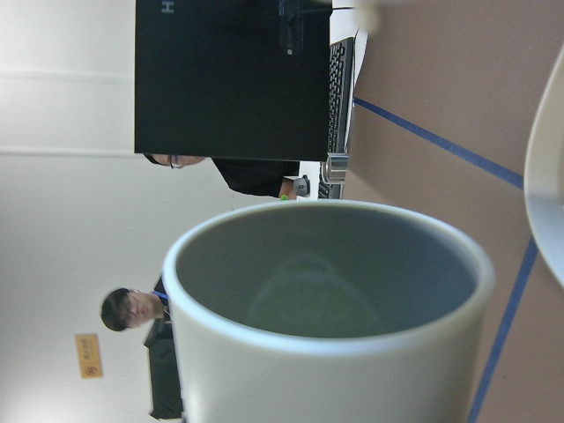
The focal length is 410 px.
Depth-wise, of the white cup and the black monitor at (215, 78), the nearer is the white cup.
